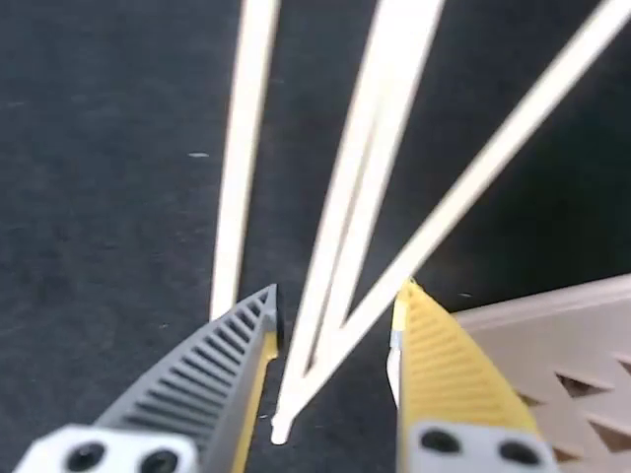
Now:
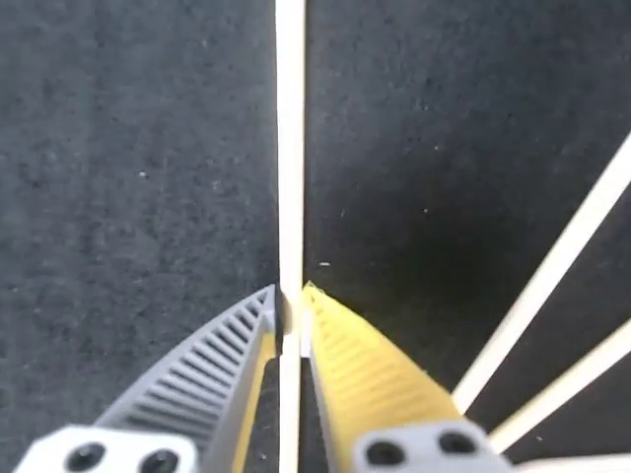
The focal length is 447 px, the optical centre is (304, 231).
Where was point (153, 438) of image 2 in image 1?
on the gripper
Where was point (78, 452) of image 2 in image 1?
on the gripper
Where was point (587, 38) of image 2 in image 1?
out of view
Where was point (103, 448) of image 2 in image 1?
on the gripper
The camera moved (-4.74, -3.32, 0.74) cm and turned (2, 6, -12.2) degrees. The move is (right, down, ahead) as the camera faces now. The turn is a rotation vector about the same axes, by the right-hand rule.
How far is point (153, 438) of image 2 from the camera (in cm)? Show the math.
In image 1: it moves with the camera, so can't triangulate
Estimated depth ≈ 7.4 cm
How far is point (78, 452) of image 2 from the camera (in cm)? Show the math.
In image 1: it moves with the camera, so can't triangulate
Estimated depth ≈ 7.2 cm
